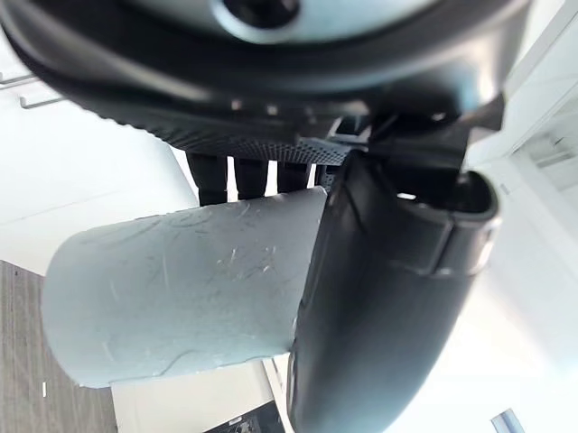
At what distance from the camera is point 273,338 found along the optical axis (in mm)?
93

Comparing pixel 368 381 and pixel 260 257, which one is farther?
pixel 260 257

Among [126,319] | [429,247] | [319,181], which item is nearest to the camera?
[429,247]

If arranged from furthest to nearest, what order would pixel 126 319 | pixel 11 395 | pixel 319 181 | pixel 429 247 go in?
pixel 11 395 → pixel 319 181 → pixel 126 319 → pixel 429 247

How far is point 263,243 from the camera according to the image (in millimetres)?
101

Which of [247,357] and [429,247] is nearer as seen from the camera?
[429,247]

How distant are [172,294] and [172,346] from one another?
19 mm

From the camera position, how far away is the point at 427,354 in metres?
0.063

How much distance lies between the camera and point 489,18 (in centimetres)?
4.2

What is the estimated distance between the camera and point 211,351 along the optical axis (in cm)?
9.6

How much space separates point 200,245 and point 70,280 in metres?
0.051

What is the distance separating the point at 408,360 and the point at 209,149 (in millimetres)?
80

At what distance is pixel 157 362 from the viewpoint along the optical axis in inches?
3.90

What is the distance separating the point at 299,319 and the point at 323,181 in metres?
0.076

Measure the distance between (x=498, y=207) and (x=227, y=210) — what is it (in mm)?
89

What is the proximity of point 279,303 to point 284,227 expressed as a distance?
2.8cm

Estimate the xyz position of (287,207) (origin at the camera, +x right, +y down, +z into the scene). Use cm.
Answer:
(-0.5, -0.8, 11.0)

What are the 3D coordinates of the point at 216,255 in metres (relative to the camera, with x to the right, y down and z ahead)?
(-0.031, 0.010, 0.100)

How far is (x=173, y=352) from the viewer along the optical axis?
3.85 inches

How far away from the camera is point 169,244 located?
105mm

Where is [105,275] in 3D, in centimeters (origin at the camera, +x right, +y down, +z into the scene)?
(-7.3, 1.8, 10.2)

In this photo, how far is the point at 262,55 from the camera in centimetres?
4.5

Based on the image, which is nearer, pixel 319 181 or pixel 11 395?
pixel 319 181
